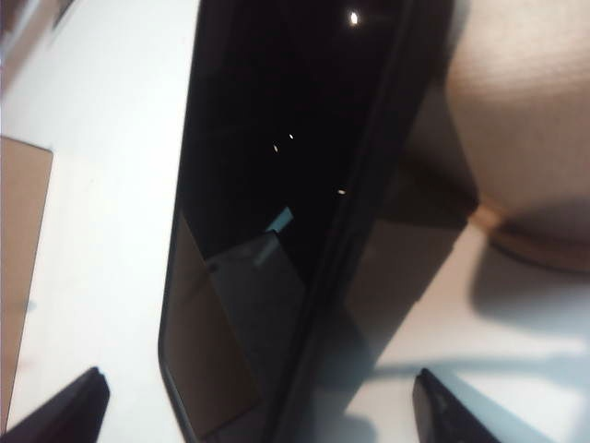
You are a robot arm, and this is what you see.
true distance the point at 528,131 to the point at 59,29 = 573 mm
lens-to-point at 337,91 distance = 73 mm
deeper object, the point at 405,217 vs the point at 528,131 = The point at 405,217
